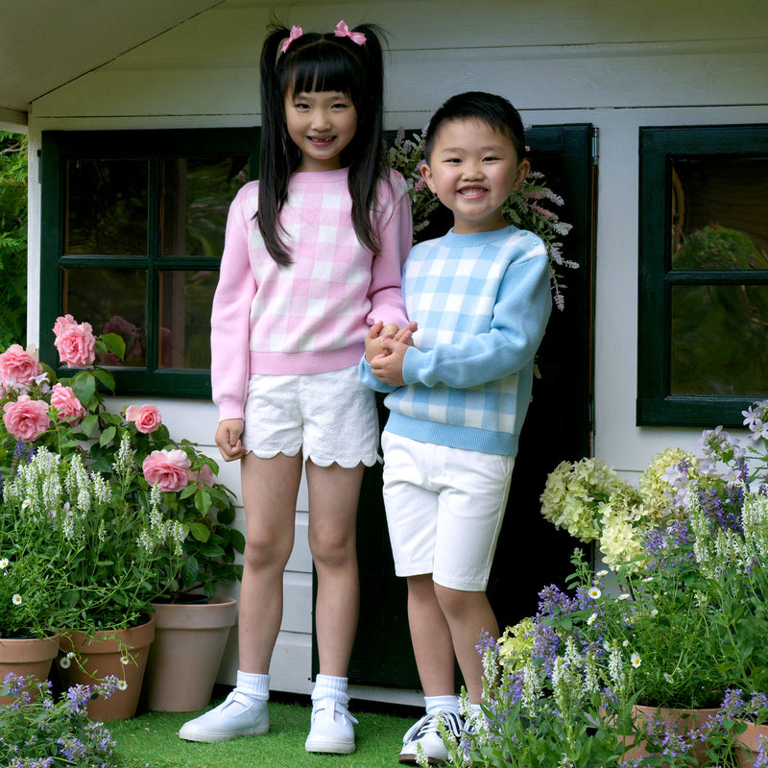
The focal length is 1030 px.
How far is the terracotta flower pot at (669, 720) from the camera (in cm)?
212.3
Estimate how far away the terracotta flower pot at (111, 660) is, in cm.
315.8
